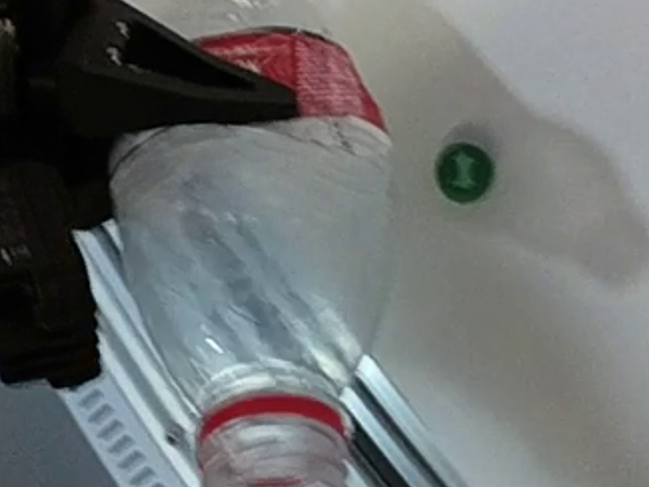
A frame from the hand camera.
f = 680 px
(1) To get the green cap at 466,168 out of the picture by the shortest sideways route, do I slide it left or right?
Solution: Right.
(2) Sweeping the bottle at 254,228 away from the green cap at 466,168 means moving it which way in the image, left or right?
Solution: Left.
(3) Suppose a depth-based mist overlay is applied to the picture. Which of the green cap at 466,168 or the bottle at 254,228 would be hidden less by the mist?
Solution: The bottle.
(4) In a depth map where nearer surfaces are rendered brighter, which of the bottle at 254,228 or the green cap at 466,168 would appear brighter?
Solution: The bottle.
